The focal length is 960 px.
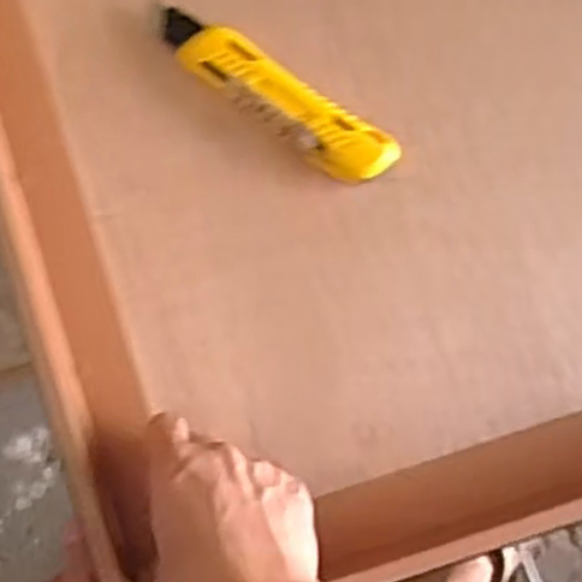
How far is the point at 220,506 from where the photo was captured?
434 millimetres

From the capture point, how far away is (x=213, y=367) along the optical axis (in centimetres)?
52.4

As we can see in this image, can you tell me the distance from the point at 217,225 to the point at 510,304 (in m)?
0.168

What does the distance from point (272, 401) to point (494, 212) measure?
16.3 centimetres

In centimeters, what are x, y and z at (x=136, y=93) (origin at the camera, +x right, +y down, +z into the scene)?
(-8.6, -11.0, 52.9)

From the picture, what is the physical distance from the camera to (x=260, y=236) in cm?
53.1

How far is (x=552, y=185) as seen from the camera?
54.8 centimetres

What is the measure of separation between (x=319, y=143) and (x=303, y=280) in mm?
75

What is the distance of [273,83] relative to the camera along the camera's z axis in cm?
52.4

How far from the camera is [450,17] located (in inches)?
21.76

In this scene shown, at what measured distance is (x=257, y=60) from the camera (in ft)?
1.724

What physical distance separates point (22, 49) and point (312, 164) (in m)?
0.173

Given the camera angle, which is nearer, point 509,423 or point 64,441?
point 64,441

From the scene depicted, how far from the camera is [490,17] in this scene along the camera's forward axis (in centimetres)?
55.6

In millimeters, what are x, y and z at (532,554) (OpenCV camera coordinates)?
(320, 351, 1293)

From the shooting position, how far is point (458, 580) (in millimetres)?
1216

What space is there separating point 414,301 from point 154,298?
0.471ft

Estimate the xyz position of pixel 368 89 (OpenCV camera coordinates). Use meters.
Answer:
(0.044, -0.114, 0.542)

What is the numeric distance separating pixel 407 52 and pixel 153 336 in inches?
8.49

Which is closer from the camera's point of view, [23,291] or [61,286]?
[23,291]

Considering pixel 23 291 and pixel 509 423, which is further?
pixel 509 423
